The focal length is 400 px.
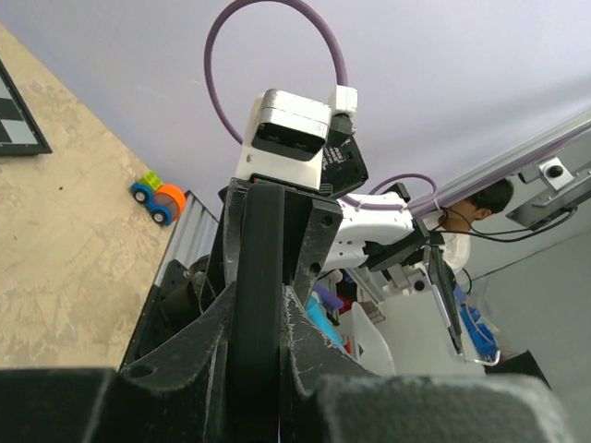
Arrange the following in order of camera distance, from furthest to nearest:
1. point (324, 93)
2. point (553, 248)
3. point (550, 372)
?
point (553, 248), point (550, 372), point (324, 93)

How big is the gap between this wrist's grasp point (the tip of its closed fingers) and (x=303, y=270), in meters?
0.111

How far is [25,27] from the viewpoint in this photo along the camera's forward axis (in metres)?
0.635

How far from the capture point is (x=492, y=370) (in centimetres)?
243.4

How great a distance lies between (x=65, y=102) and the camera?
25.58 inches

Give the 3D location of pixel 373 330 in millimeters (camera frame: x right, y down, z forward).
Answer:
(274, 386, 1404)

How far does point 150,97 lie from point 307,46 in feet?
0.976

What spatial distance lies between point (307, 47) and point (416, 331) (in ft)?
8.019

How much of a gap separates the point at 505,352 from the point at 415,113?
2.453 meters

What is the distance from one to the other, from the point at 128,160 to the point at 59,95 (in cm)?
15.1

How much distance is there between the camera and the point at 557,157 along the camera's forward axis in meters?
0.770

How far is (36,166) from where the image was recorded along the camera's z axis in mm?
538

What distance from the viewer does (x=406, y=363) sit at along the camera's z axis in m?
2.599

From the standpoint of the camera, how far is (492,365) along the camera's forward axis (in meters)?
2.452

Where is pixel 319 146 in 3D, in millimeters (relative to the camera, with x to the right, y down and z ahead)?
(15, -47, 248)

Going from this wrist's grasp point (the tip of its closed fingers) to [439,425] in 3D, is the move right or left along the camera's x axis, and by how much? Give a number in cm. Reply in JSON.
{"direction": "right", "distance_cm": 2.4}

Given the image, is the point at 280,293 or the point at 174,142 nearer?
the point at 280,293

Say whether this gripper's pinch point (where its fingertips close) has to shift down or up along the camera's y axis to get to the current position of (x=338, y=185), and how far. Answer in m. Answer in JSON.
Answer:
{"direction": "up", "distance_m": 0.057}

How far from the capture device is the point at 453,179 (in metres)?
0.807

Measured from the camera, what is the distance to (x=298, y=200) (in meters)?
0.265

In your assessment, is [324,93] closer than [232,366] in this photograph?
No

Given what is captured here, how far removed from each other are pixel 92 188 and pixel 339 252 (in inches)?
15.55

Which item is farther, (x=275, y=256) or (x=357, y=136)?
(x=357, y=136)

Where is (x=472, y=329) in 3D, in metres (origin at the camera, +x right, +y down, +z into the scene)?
(1.196, 0.734, 2.707)

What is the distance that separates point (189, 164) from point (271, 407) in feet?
2.479

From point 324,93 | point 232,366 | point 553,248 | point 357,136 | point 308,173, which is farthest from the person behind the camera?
point 553,248

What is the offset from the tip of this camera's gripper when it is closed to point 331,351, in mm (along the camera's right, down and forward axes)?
(20, 2, -64)
